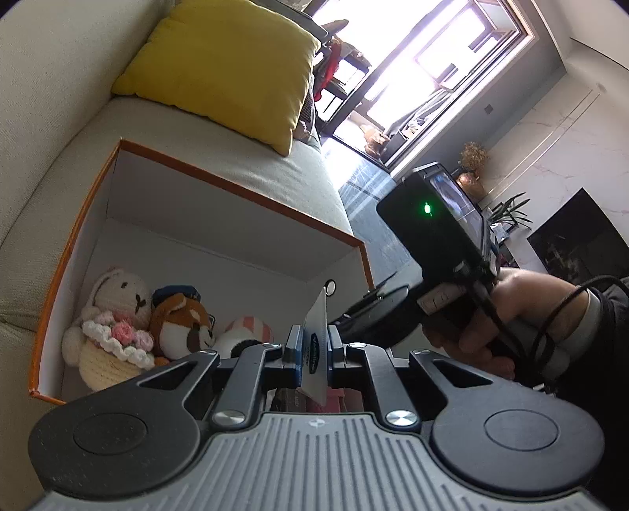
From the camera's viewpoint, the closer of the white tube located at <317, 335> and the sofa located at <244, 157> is the white tube.
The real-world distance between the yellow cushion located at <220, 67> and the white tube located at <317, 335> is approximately 589 millimeters.
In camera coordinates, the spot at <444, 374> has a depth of 81 millimeters.
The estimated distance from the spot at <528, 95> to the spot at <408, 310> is 2978 millimeters.
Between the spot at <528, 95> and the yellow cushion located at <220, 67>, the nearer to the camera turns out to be the yellow cushion located at <220, 67>.
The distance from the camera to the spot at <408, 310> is 166 millimeters.
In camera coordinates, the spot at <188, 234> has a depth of 286 millimeters.
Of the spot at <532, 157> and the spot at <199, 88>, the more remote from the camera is the spot at <532, 157>.
